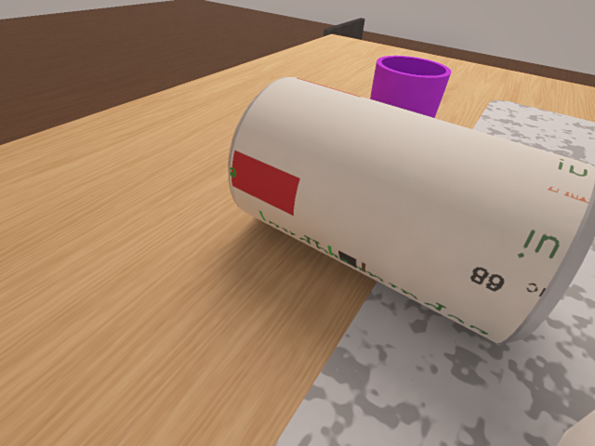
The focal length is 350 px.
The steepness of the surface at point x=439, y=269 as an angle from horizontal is 85°.
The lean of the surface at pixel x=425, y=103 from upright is 2°.
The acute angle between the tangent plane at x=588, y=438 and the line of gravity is 13°.
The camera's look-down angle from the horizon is 39°.
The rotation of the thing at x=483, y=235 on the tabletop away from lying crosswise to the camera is 35°.
